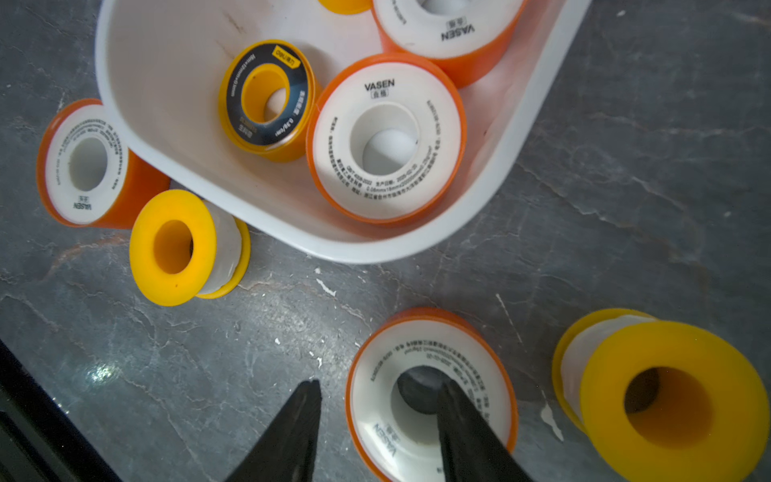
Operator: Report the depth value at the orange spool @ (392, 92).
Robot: 12.1 cm
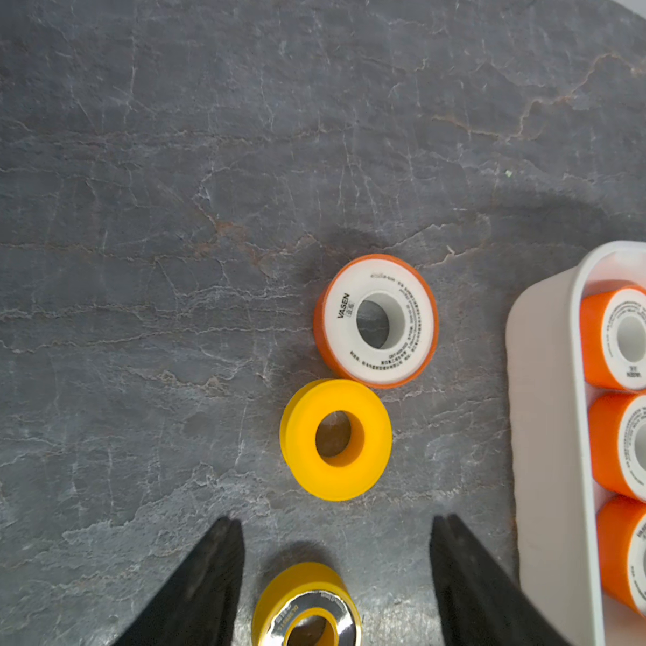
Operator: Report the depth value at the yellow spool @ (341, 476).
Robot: 18.6 cm
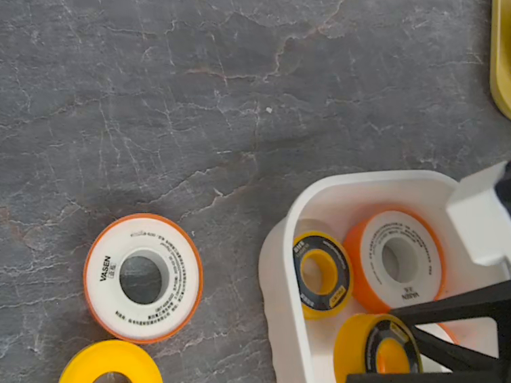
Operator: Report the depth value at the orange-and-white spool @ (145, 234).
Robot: 27.8 cm
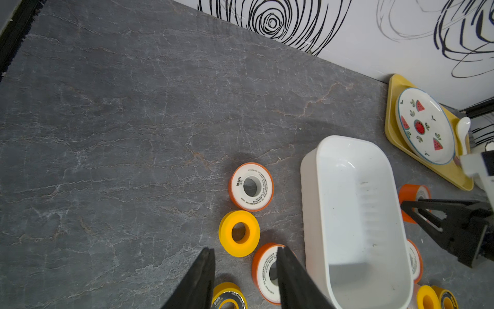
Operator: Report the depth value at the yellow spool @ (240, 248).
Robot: 24.1 cm
